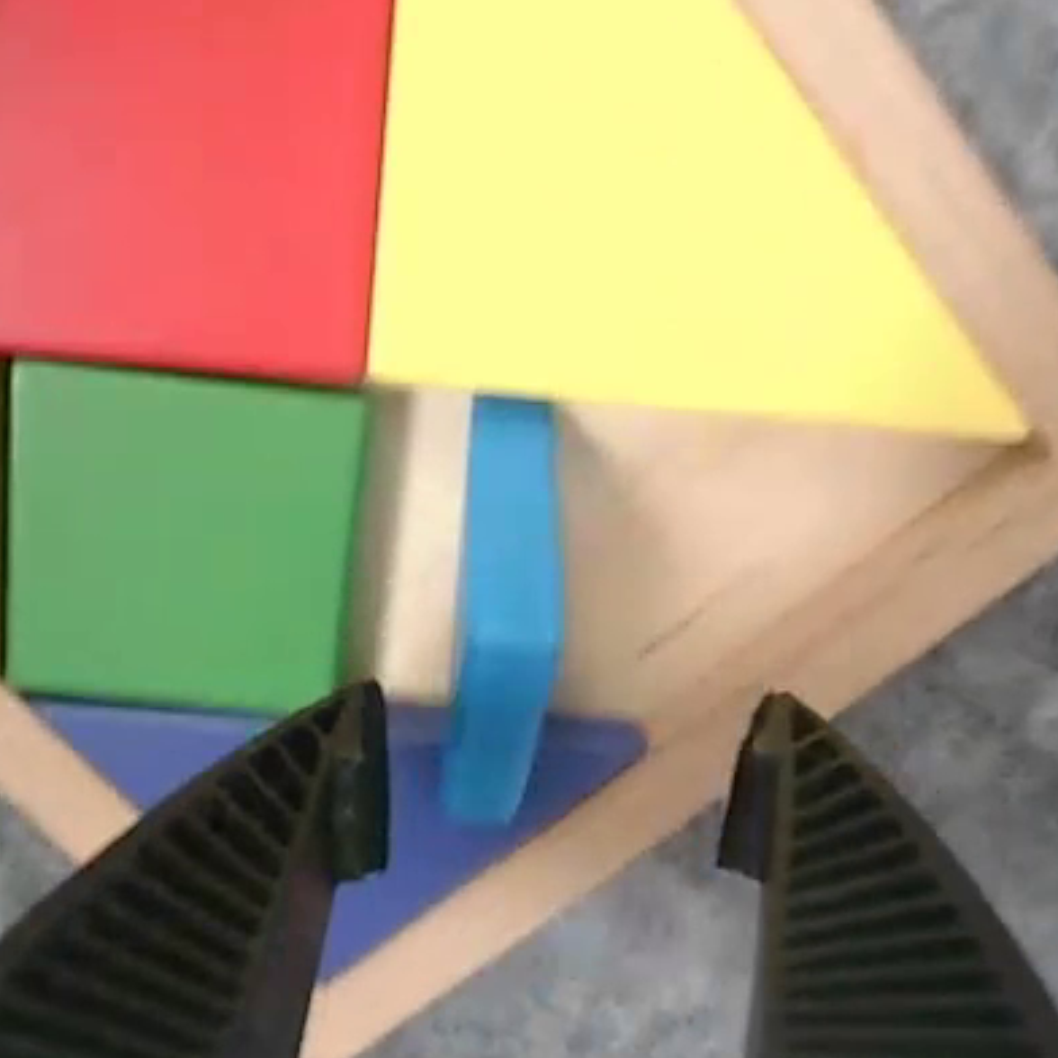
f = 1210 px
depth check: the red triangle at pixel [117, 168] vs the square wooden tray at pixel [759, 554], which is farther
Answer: the square wooden tray
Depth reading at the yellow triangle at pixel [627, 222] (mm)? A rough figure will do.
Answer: 118 millimetres
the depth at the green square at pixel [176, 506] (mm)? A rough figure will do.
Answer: 125 millimetres
